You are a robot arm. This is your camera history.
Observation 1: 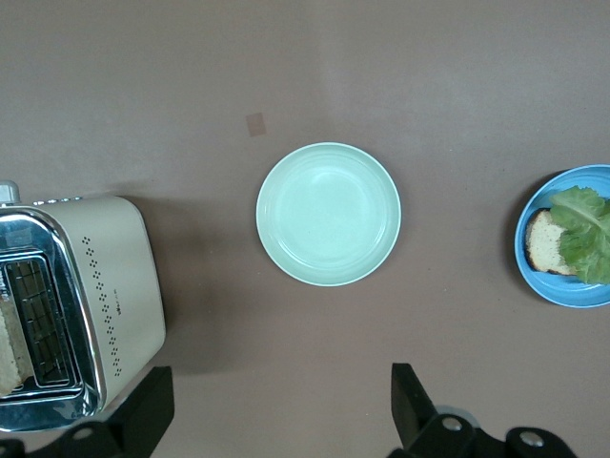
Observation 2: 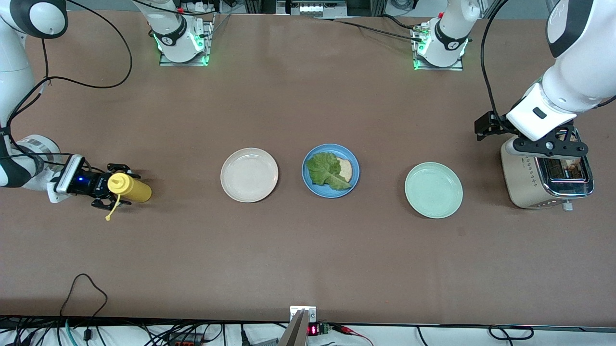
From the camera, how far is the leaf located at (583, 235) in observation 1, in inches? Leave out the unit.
19.1

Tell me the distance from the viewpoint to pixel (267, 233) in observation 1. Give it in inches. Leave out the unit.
20.6

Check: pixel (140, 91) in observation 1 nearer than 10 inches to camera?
nope

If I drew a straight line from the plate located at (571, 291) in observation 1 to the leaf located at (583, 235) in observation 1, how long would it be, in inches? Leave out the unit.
3.5

